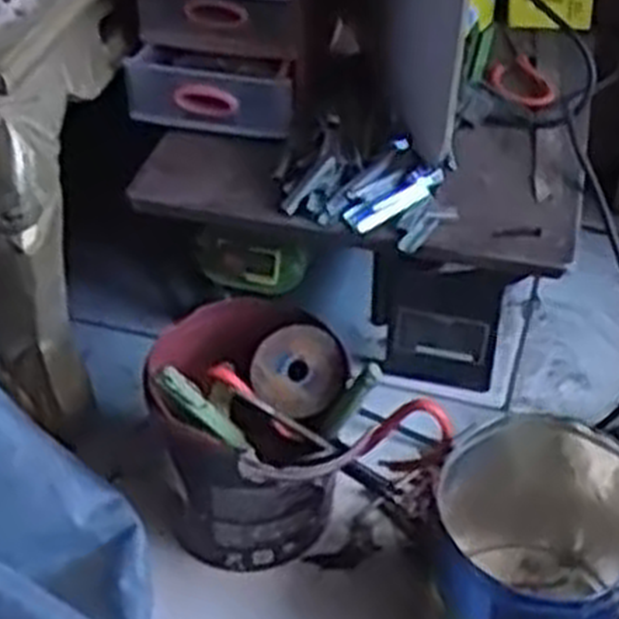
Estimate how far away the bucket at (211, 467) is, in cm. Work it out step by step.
Opposite edges: (246, 296), (246, 573)
Real span ≈ 20.9 cm
Span in pixels = 573 - 296 = 277 px
Focal length ≈ 1050 px
Depth = focal length · real span / span in pixels = 1050 · 20.9 / 277 = 79.2 cm
